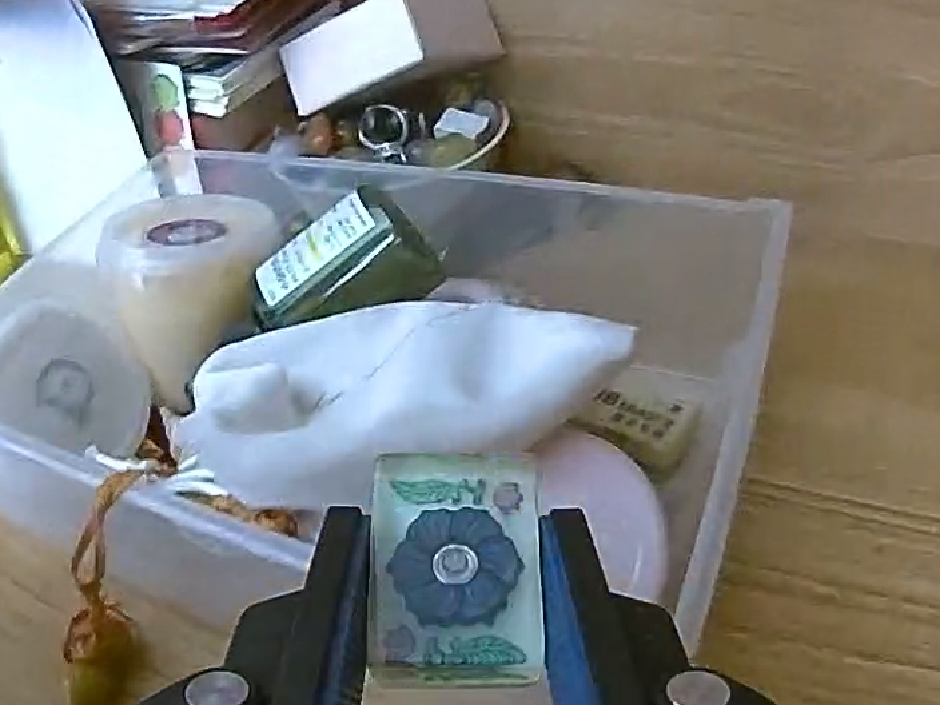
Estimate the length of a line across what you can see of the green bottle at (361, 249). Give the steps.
Real span ≈ 5.4 cm
Opposite edges: (257, 271), (423, 236)
Apparent span = √((423 − 257)² + (271 − 236)²) = 170 px
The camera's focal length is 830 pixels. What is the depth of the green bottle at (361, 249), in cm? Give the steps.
Distance = focal length × real span ÷ apparent span = 830 × 5.4 ÷ 170 = 26.4 cm
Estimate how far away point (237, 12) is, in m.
0.312
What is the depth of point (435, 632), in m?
0.112
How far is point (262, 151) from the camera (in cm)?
36.2
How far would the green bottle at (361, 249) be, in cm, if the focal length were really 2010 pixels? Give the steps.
Distance = focal length × real span ÷ apparent span = 2010 × 5.4 ÷ 170 = 63.8 cm
